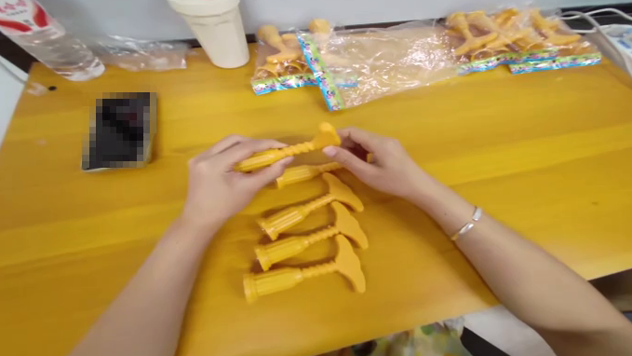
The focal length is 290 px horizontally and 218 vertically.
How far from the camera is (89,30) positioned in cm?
43.6

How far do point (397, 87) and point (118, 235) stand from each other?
1.439 feet

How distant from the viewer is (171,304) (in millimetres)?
288

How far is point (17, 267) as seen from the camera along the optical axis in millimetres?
342

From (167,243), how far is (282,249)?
0.106 meters

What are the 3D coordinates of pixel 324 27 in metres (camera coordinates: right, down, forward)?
(0.015, -0.330, 0.459)

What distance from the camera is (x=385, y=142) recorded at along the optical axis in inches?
11.22

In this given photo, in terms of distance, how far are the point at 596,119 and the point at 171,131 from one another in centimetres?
62.7

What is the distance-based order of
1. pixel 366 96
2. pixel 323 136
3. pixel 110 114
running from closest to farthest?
pixel 323 136 < pixel 366 96 < pixel 110 114

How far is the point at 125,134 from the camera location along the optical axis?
18.24 inches

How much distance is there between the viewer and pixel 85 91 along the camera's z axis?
46.6cm

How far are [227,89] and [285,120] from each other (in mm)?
127

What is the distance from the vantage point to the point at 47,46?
1.323ft

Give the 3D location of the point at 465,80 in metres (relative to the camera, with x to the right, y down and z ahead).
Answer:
(0.249, -0.214, 0.446)

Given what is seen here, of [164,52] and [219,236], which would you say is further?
[164,52]

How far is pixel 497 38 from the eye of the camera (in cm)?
43.6

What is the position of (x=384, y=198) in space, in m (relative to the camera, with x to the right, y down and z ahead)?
(0.087, 0.032, 0.363)

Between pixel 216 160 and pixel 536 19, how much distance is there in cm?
62.8

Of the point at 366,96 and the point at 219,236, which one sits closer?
the point at 219,236

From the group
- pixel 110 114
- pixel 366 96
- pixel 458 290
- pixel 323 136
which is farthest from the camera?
pixel 110 114

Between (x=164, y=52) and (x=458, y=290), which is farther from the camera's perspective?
(x=164, y=52)

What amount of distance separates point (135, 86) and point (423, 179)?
0.475 m

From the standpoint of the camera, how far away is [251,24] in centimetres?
47.4
